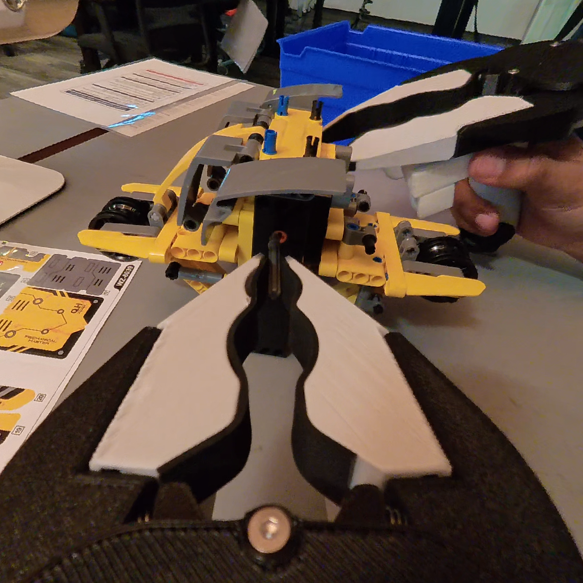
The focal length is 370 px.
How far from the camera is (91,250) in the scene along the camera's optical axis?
0.273m

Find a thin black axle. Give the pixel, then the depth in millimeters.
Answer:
(274, 276), 131 millimeters

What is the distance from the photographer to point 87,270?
0.846 feet

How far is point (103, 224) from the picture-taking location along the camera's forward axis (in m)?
0.188

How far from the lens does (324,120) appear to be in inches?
16.66

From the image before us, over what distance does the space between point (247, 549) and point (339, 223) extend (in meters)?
0.140

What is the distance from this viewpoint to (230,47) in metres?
2.923

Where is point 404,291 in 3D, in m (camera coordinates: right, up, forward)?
(0.051, -0.001, 0.173)

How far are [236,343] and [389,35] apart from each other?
575 mm

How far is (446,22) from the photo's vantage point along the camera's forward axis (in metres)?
1.389

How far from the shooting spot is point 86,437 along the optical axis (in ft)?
0.218

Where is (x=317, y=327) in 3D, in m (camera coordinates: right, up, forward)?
(0.006, -0.010, 0.097)

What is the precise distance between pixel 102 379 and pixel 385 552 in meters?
0.064

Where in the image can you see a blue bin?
(358, 59)

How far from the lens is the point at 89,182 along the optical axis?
34.3cm
